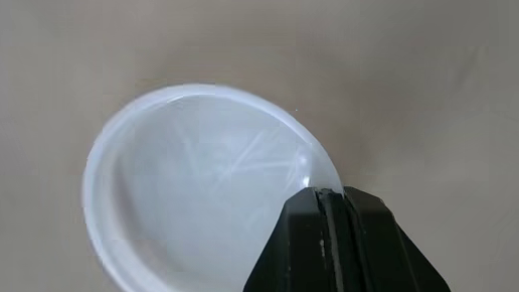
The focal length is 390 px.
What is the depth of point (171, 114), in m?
0.10
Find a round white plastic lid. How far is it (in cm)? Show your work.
Location: (193, 169)
Edges: (124, 291), (265, 101)
Size in the image = √((265 − 124)² + (291 − 101)²) = 237 px
Real size ≈ 6.2 cm
Distance = focal length × real size / size in the image = 390 × 6.2 / 237 = 10.2 cm
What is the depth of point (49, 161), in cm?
11.5
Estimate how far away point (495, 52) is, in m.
0.11
